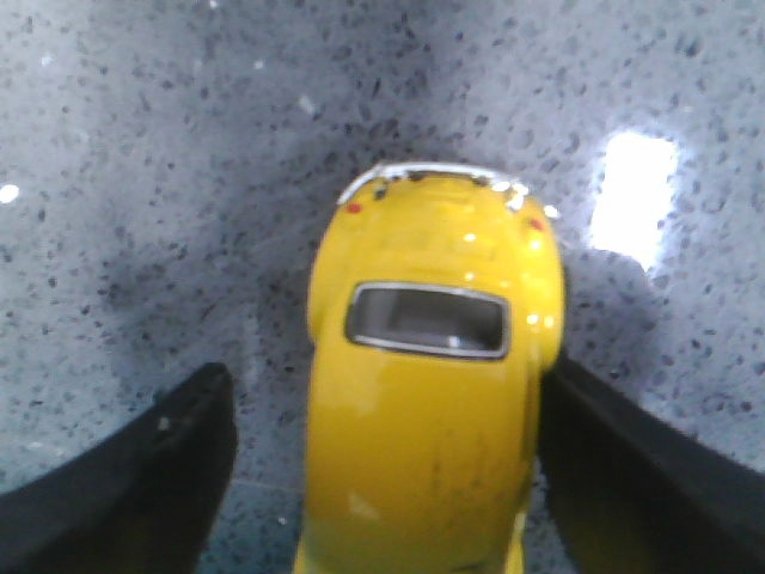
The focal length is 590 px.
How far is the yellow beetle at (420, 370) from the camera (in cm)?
8.6
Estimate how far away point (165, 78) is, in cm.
11.7
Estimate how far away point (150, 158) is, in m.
0.121
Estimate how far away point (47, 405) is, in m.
0.139
